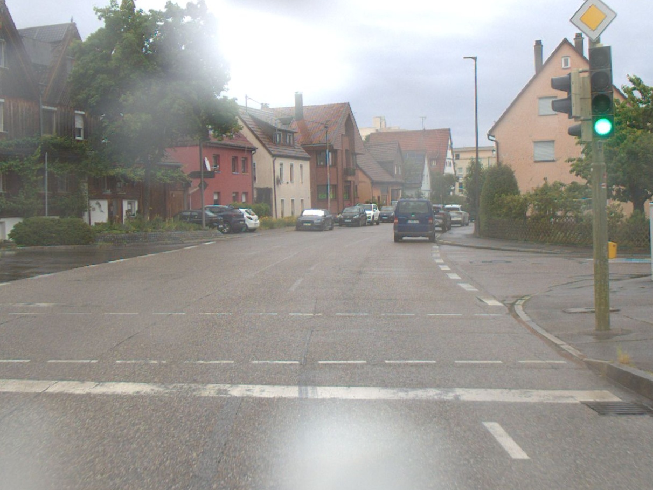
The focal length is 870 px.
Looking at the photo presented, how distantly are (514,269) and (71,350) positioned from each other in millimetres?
15937

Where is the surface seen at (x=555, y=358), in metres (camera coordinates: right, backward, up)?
(2.44, -9.38, -1.15)

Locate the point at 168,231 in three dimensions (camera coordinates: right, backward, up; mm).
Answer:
(-6930, -37999, 560)

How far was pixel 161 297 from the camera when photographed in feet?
50.5

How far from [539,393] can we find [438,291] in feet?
31.6

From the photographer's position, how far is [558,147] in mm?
52614

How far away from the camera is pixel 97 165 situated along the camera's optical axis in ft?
125

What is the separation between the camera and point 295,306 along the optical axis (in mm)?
14138

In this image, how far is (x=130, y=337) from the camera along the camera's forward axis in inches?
415

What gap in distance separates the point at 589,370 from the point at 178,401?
13.6 ft

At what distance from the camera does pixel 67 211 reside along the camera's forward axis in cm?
4092

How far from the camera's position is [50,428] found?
6.03 m

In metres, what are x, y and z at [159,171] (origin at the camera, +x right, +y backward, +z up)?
(-9.51, -49.06, 3.97)

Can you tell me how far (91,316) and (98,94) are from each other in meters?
26.0

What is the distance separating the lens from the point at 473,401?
283 inches

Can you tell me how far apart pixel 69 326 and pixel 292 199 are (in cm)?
5935

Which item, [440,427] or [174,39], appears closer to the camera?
[440,427]

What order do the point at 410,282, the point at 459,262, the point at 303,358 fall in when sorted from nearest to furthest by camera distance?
the point at 303,358
the point at 410,282
the point at 459,262

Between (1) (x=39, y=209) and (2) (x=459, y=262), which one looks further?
(1) (x=39, y=209)

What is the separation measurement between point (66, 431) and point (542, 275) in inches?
663

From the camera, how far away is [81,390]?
7492mm

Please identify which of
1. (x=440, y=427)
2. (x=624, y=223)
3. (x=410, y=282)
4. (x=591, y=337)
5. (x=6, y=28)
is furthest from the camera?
(x=6, y=28)

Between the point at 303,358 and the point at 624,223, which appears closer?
the point at 303,358
